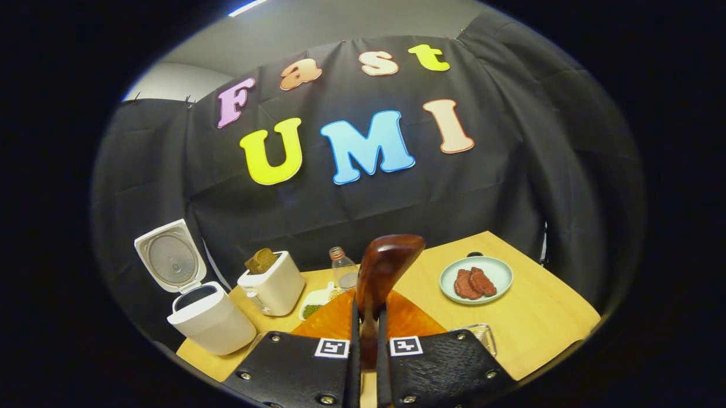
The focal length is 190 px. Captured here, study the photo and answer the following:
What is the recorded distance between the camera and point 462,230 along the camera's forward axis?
0.753 meters

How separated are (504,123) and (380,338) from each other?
1.044 meters

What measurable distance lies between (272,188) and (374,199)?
463mm

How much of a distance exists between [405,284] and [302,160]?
2.218 ft

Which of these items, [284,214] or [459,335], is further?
[284,214]

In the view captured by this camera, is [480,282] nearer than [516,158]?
Yes

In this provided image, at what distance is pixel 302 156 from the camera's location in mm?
761

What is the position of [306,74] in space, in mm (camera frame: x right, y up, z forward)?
(-289, 746, 691)

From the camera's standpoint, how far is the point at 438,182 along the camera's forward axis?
0.738m

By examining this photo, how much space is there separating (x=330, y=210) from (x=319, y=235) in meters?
0.144

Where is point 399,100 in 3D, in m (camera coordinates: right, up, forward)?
(0.158, 0.527, 0.707)

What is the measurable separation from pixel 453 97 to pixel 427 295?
92.8 cm

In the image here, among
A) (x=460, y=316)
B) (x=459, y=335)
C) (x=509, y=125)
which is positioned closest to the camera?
(x=459, y=335)

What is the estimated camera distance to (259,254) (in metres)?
0.491

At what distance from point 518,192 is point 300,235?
1.048 metres

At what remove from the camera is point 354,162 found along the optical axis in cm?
75.9

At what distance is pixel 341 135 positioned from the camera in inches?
29.35

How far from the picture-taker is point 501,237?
2.266ft

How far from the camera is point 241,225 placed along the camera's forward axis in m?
0.794

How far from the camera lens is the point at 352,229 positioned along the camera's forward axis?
2.621 feet

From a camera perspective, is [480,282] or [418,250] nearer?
[418,250]

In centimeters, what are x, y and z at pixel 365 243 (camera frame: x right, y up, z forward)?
(1.0, -19.9, 80.4)

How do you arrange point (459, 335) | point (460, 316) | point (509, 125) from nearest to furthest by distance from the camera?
1. point (459, 335)
2. point (460, 316)
3. point (509, 125)
